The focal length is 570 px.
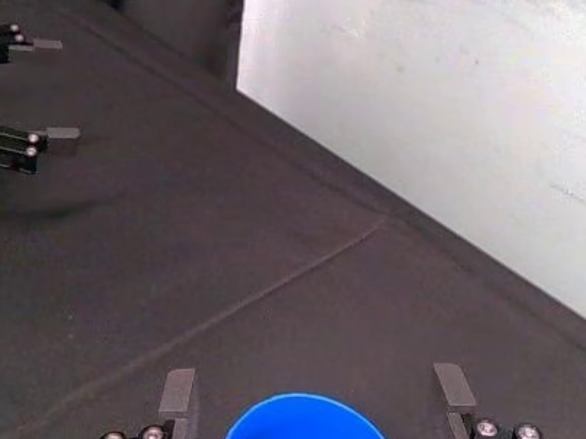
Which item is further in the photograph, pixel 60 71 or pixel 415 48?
pixel 415 48

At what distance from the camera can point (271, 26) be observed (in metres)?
0.948

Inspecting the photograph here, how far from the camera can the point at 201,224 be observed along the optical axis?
43.6 centimetres

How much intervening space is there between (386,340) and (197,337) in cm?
12.1

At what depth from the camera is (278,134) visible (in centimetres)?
56.7

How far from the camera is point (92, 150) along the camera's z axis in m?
0.487

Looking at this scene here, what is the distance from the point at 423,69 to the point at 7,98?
19.80 inches

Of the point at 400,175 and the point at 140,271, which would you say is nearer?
the point at 140,271

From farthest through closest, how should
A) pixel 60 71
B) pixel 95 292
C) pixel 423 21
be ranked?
pixel 423 21, pixel 60 71, pixel 95 292

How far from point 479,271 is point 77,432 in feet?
1.005

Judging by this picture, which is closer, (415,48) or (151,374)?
(151,374)

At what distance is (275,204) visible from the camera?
18.54 inches

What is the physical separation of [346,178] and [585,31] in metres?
0.311

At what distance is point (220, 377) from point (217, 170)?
0.705ft

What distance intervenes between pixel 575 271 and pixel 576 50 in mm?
255

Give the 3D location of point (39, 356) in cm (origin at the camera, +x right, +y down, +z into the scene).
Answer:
(-14.2, 7.7, 31.7)

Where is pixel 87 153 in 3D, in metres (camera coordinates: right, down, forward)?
(-0.175, -0.057, 0.484)

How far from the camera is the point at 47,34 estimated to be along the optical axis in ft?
2.172

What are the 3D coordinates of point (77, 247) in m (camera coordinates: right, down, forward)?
(-0.149, 0.020, 0.391)

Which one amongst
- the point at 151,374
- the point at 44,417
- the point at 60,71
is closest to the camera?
the point at 44,417

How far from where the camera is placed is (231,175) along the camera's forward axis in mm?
496

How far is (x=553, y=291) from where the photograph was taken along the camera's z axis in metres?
0.714

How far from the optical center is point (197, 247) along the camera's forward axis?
0.413m
